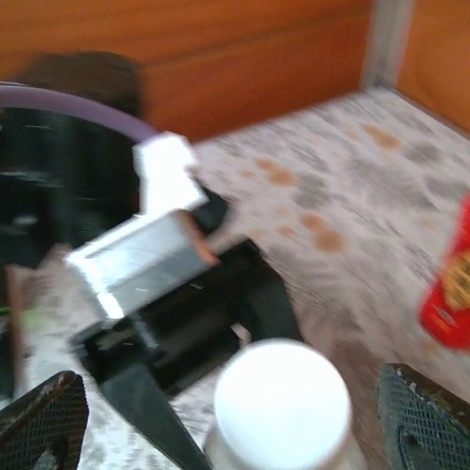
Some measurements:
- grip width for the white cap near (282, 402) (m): 0.037
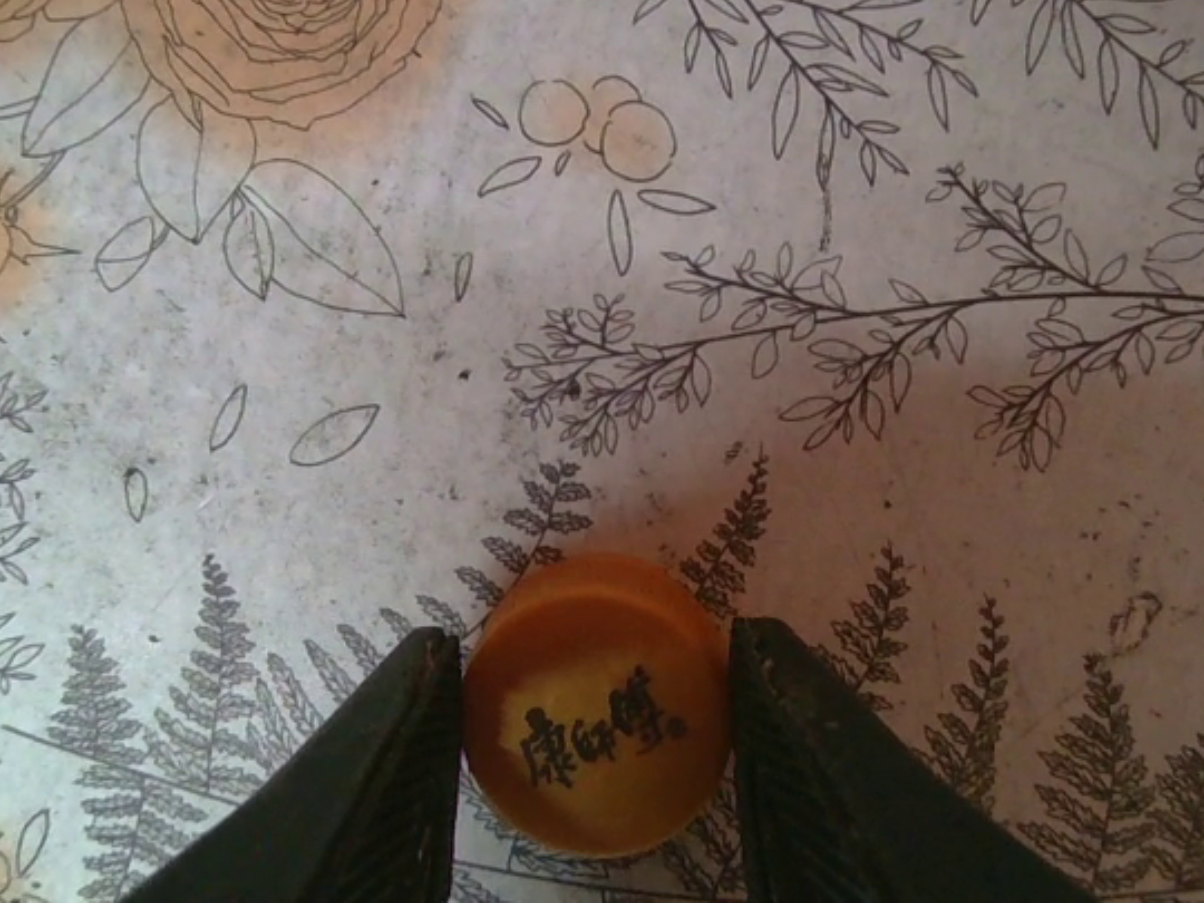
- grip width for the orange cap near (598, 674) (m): 0.027
